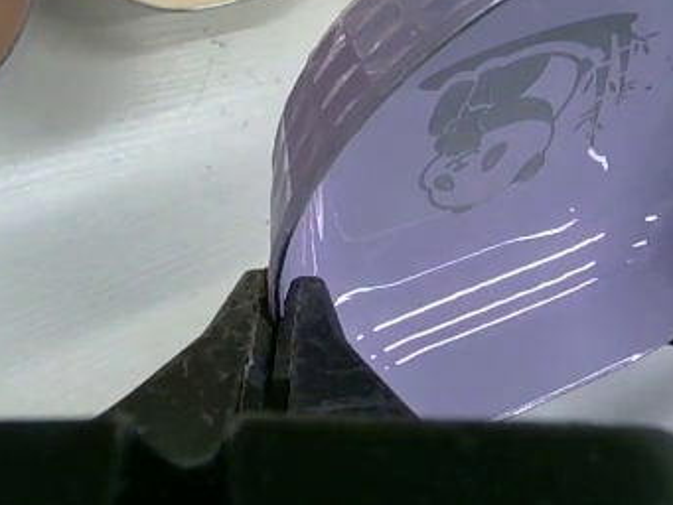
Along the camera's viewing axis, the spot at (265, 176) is 344 mm out.
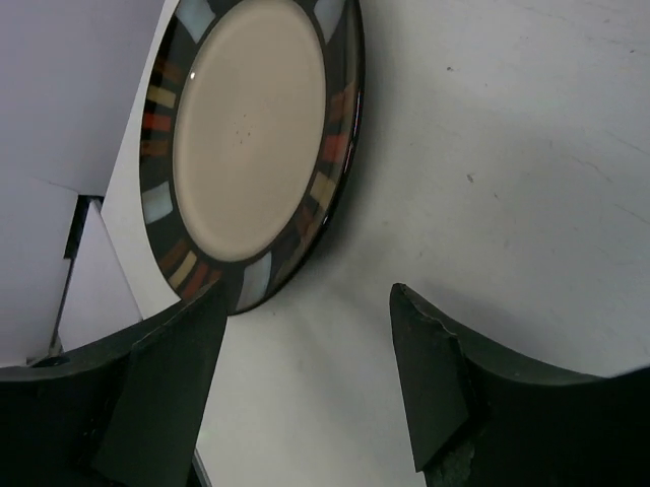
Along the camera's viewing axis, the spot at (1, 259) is 467 mm out.
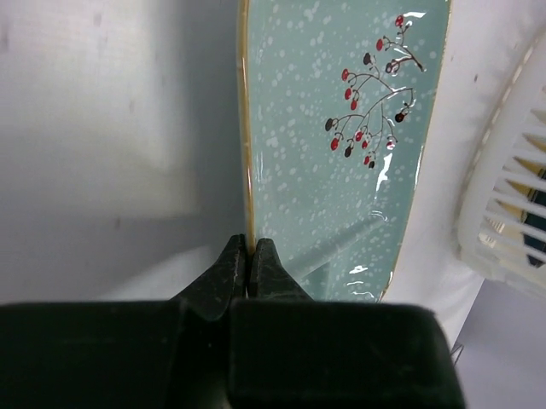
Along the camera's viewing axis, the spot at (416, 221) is 305 mm out.
